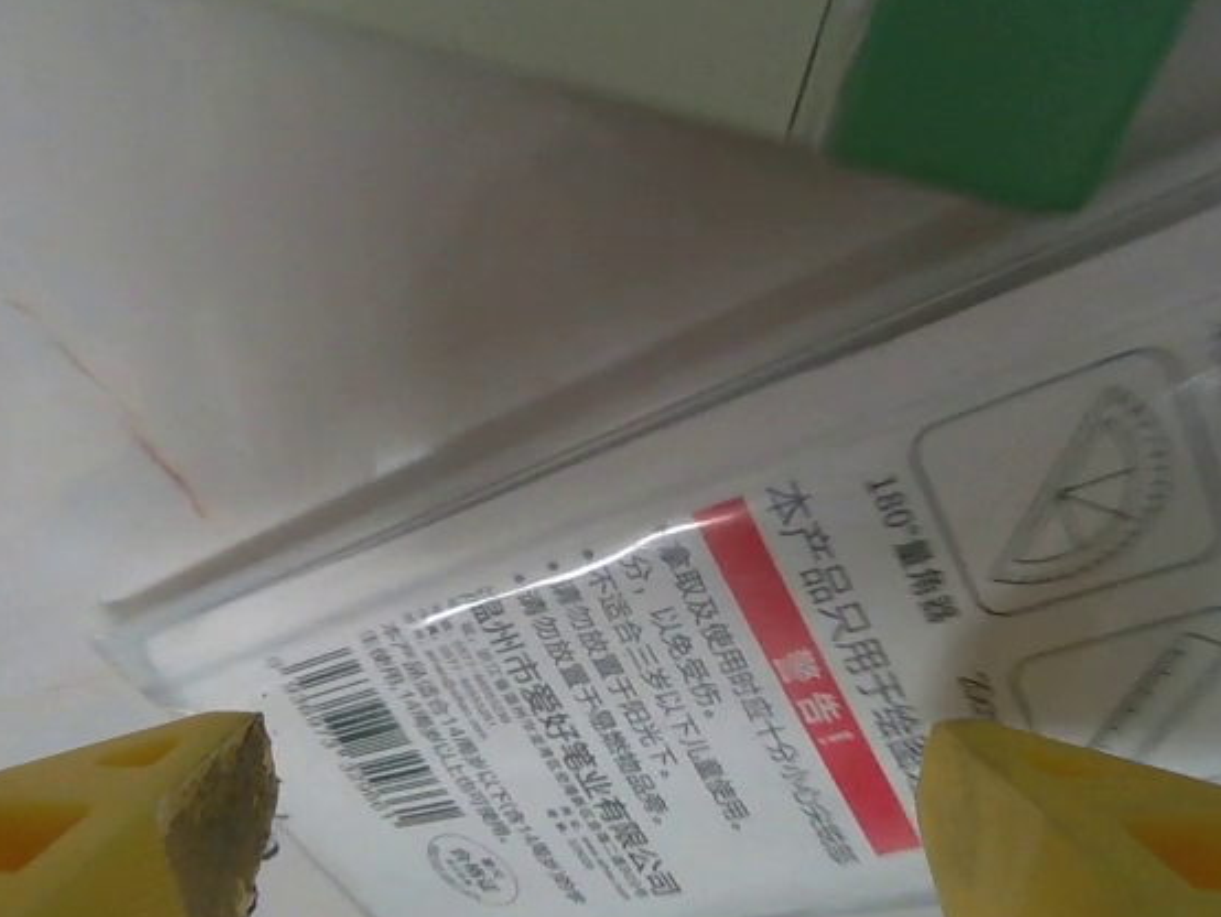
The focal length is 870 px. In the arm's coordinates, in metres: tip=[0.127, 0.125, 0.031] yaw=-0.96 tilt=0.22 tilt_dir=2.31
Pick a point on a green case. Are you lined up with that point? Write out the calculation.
Green case: at (1021, 34)
Where the gripper would land: (630, 636)
Offset right in the picture: about 0.029 m
Offset up in the picture: about 0.070 m
Picture right, in the arm's axes = (cos(yaw), sin(yaw)) = (cos(-0.96), sin(-0.96)) = (0.574, -0.819)
Picture up, in the arm's axes = (-sin(yaw), cos(yaw)) = (0.819, 0.574)
Move = offset right * picture right + offset up * picture up = 0.029 * (0.574, -0.819) + 0.070 * (0.819, 0.574) = (0.074, 0.016) m
Goal = tip + move = (0.127, 0.125) + (0.074, 0.016) = (0.201, 0.141) m
Length of the move = sqrt(0.074^2 + 0.016^2) = 0.076 m
Lined up (within 0.02 m)? 0.076 >= 0.02, so no
